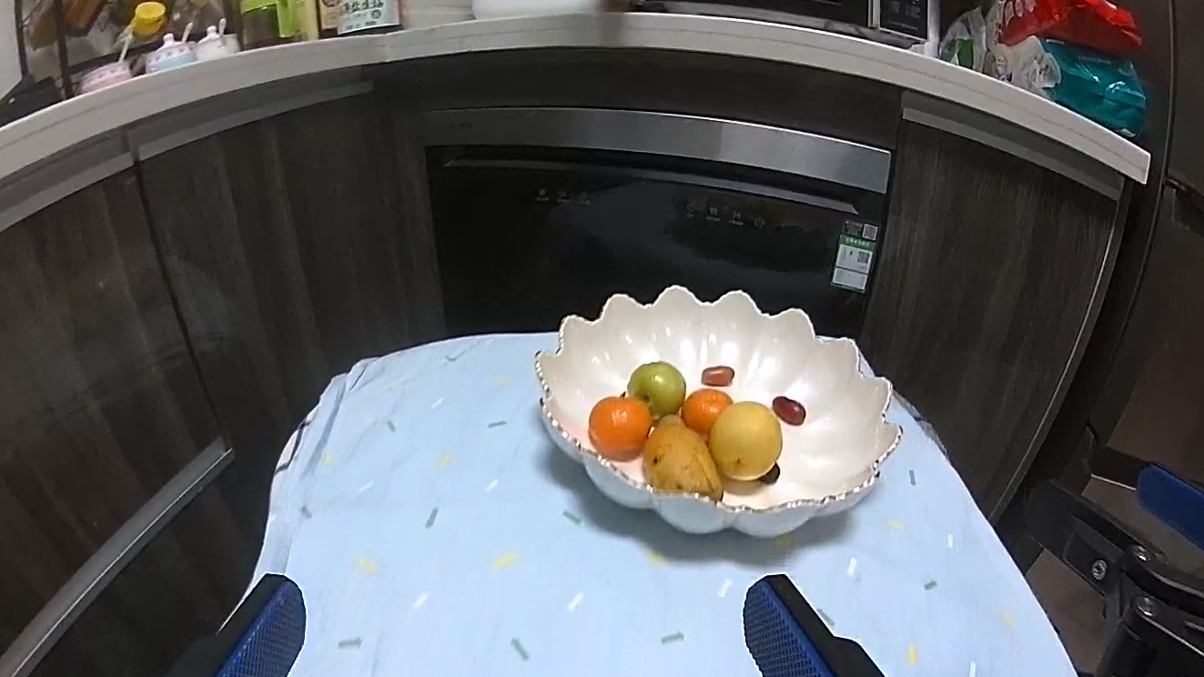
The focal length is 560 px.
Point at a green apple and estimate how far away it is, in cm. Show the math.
Position in the image: (656, 388)
Edges: (637, 367), (680, 408)
Apparent size = sqrt((680 - 637)^2 + (408 - 367)^2) = 59 px
Real size: about 4.7 cm
Distance from the camera = focal length * real size / apparent size = 560 * 4.7 / 59 = 44.6 cm
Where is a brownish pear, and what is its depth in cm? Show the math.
Position in the image: (679, 462)
Edges: (643, 450), (713, 460)
Apparent size = sqrt((713 - 643)^2 + (460 - 450)^2) = 71 px
Real size: about 4.9 cm
Distance from the camera = focal length * real size / apparent size = 560 * 4.9 / 71 = 38.6 cm
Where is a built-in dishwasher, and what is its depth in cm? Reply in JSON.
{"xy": [659, 224], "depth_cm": 62.9}
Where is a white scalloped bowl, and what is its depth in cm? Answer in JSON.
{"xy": [823, 388], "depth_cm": 44.1}
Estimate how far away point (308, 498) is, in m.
0.399
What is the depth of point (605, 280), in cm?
70.7
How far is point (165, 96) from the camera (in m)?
0.355
